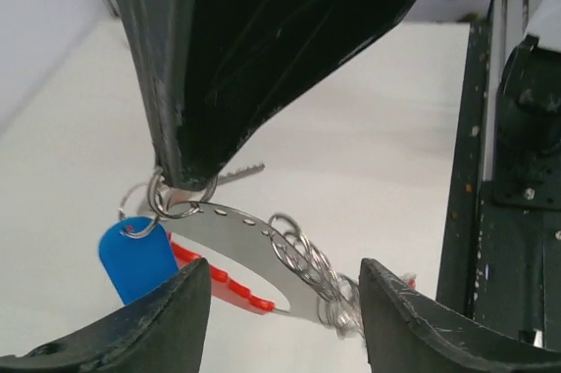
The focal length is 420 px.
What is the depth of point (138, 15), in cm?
8.4
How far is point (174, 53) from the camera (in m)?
0.08
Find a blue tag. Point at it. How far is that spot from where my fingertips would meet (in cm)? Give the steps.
Where the fingertips would meet: pixel (284, 268), depth ≈ 14.9 cm
Blue tag: pixel (137, 259), depth ≈ 13.6 cm
Ahead = object depth − fingertip depth = 13.6 − 14.9 = -1.3 cm
Right of the fingertips ≈ -4.7 cm
Down from the fingertips ≈ -0.4 cm
Total distance = √(ahead² + right² + down²) = √((-1.3)² + (-4.7)² + (-0.4)²) = 4.9 cm
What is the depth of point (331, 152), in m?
0.55
